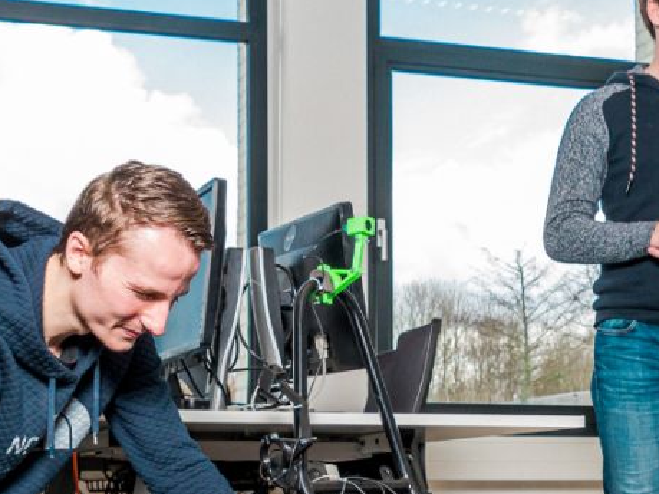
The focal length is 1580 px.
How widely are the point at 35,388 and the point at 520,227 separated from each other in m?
4.24

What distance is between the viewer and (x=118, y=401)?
7.32ft

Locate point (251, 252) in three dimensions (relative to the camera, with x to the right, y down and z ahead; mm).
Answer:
(-163, 13, 3447)

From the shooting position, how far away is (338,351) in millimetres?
3393

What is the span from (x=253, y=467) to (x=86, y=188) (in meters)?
2.07

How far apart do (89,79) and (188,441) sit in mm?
3724

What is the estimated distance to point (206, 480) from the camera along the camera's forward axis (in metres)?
2.22

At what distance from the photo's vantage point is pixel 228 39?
5.89 meters

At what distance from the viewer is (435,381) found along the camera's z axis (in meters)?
5.98

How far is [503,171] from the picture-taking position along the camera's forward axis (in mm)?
6080

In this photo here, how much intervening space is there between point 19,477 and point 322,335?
4.30ft

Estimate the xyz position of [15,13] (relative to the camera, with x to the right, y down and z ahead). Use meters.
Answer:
(-1.09, -0.81, 5.71)

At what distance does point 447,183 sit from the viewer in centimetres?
602

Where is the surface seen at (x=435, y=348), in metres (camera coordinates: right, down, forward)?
(0.25, 0.23, 3.64)

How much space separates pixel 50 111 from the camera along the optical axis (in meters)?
5.75

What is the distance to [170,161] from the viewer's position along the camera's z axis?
19.3 feet

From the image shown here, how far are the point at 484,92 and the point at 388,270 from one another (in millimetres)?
808

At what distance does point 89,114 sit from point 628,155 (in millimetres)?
3293
